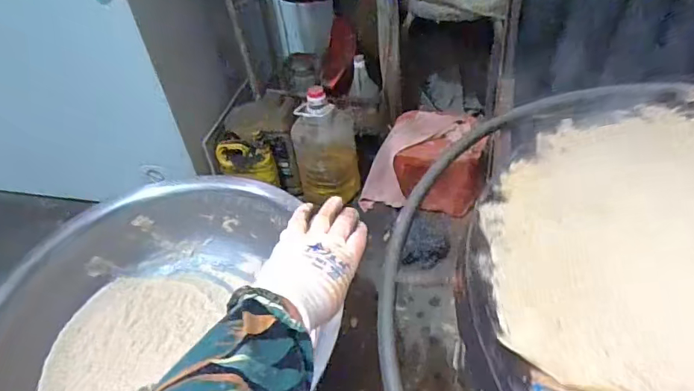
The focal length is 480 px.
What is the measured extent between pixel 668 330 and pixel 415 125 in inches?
34.96

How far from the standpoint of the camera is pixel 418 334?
106.1cm

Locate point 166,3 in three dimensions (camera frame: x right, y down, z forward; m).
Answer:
(-0.398, -0.424, 1.051)

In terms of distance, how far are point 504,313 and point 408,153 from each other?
798mm

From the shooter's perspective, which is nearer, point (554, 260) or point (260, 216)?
point (554, 260)

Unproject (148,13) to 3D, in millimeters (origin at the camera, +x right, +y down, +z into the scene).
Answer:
(-422, -387, 1012)

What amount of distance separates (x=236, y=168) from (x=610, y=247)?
3.222 feet

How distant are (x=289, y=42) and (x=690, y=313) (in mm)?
1518

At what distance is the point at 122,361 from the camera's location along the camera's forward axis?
0.757m

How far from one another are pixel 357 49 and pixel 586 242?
3.046 feet

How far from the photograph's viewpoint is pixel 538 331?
1.447 ft

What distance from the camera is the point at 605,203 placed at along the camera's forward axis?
55.4 cm

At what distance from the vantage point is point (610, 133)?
2.104 ft

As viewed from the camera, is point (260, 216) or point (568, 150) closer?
point (568, 150)

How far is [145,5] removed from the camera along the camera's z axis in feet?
3.298

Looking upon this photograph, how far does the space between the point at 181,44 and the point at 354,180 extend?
570 millimetres

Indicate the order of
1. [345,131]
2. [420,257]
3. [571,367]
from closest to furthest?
[571,367], [420,257], [345,131]

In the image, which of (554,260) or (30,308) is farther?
(30,308)

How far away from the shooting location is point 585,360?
41.9 centimetres

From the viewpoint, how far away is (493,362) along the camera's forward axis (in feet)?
1.391

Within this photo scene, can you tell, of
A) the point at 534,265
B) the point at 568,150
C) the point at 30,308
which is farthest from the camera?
the point at 30,308

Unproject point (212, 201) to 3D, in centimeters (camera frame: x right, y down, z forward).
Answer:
(-25.3, 1.1, 89.6)

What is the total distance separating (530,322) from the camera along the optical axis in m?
0.447
